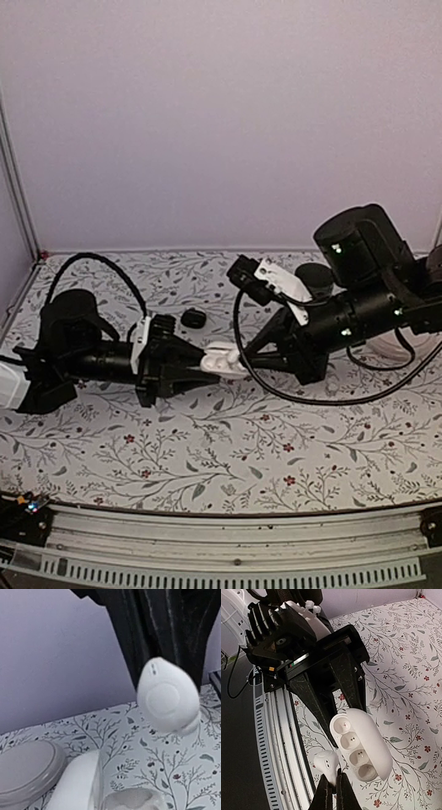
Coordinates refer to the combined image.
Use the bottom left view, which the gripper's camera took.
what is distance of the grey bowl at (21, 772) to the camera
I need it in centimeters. I'd estimate 53.4 cm.
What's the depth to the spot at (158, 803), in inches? Estimated at 3.7 in.
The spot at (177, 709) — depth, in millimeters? That's 77 mm.
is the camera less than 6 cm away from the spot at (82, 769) no
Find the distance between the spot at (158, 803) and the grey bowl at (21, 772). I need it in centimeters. roughly 48.2 cm
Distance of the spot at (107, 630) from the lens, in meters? It's about 0.689 m away.
